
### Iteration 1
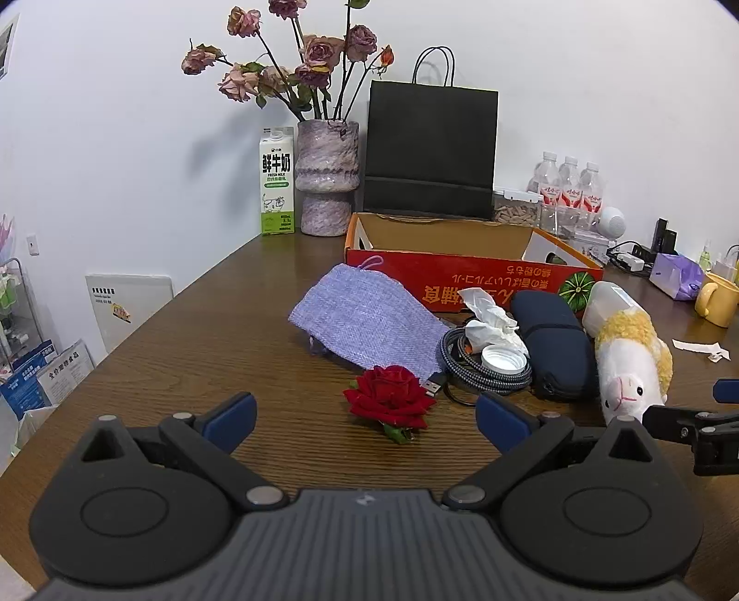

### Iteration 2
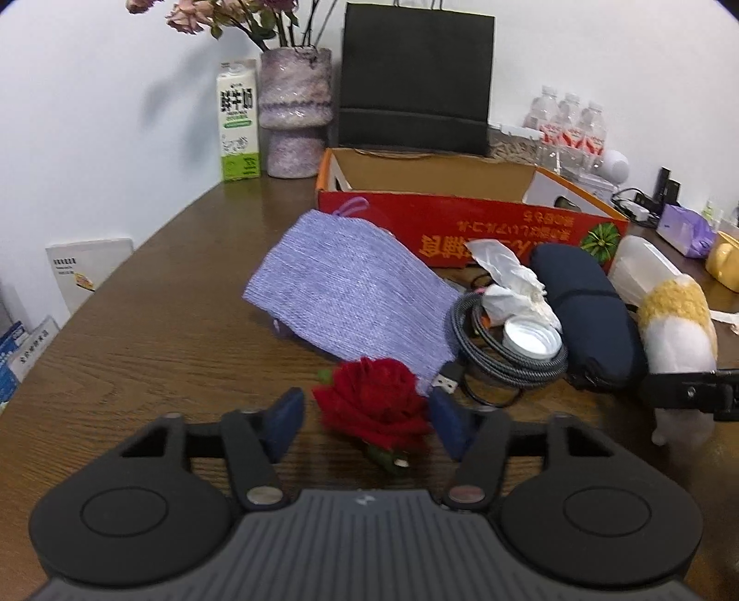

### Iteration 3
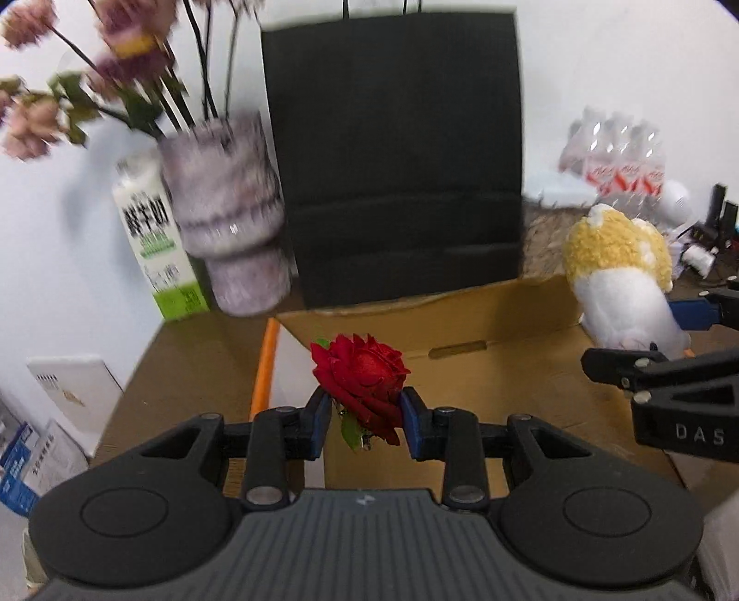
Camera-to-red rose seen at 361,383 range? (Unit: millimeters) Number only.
142

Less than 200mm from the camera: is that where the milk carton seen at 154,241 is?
nope

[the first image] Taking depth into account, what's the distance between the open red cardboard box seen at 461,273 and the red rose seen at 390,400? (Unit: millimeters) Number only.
202

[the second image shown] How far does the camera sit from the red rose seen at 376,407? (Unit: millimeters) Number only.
145

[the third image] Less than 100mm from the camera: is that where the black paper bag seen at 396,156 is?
nope

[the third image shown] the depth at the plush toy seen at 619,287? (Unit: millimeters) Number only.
154

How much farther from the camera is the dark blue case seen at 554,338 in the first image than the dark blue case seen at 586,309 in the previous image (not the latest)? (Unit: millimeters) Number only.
72

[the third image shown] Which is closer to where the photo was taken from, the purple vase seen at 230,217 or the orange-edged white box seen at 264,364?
orange-edged white box

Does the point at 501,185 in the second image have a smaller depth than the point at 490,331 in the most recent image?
nope

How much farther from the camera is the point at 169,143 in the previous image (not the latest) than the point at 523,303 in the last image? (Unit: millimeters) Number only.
322

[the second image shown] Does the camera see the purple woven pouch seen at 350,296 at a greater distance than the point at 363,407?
yep

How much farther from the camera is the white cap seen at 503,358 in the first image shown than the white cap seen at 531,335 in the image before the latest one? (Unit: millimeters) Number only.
71

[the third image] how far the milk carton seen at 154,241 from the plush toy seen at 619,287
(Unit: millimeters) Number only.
472

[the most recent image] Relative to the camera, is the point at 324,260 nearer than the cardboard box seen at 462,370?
nope

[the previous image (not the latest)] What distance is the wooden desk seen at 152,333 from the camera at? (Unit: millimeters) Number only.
228

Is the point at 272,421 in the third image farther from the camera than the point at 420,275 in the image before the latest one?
nope

